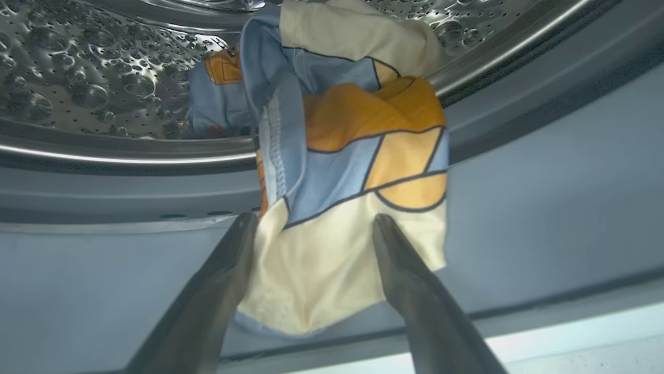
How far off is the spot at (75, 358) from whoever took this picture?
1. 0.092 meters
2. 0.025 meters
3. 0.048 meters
1. 0.092 meters

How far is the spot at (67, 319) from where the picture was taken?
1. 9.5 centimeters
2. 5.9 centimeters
1. 9.5 centimeters

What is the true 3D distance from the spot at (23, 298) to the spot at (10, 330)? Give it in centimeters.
1.0 centimeters

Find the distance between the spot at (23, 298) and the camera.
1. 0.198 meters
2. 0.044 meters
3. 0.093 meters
3. 0.093 meters

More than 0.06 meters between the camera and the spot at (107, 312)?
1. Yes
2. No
1. Yes

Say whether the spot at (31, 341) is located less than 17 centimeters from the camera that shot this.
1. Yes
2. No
1. Yes

